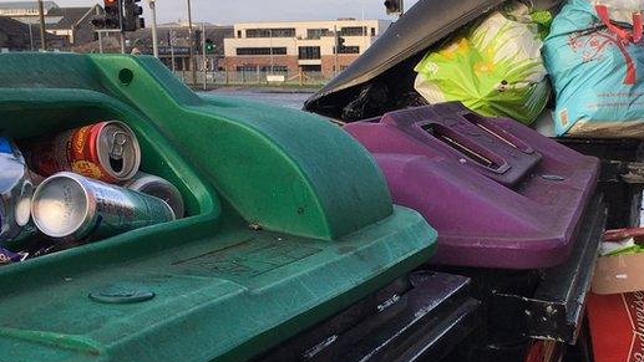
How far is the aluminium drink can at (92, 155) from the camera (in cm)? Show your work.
Endpoints: (29, 152), (141, 152)
Real size ≈ 18.5 cm
Size in pixels = 141 − 29 = 112 px
Focal length ≈ 940 px
Distance = focal length × real size ÷ size in pixels = 940 × 18.5 ÷ 112 = 155.3 cm
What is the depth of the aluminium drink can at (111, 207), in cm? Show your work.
Endpoints: (39, 183), (175, 219)
Real size ≈ 20.5 cm
Size in pixels = √((175 − 39)² + (219 − 183)²) = 141 px
Distance = focal length × real size ÷ size in pixels = 940 × 20.5 ÷ 141 = 136.7 cm
